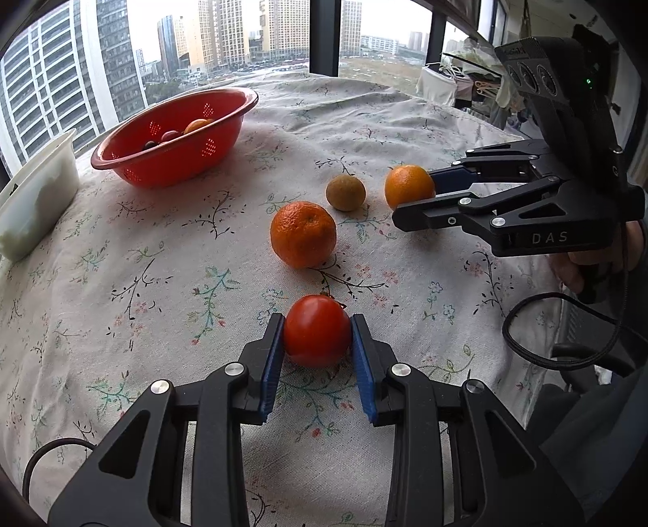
What's the as-the-crow-flies distance from the bumpy mandarin located at (x=303, y=234) to the floral tablecloth located at (x=162, y=251) (cm)? Reply in plain English.

I'd say 12.1 centimetres.

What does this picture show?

It shows two black grippers working over a cloth-covered table with fruit, a tomato and a red colander near a window.

the spot at (x=423, y=309) vs the red tomato located at (x=317, y=330), which is further away
Reply in plain English.

It would be the spot at (x=423, y=309).

i need the depth for the bumpy mandarin located at (x=303, y=234)
[cm] Reply in plain English.

14.7 centimetres, roughly.

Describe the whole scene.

Two black grippers with blue pads reach over a table covered in a floral cloth, and one has a red tomato between its jaws. Two orange fruits and a small brown fruit sit on the cloth, with a red colander holding a few items and a white container farther back. Tall buildings can be seen through the windows behind the table.

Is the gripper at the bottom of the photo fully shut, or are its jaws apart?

Its jaws are apart, with a tomato between them.

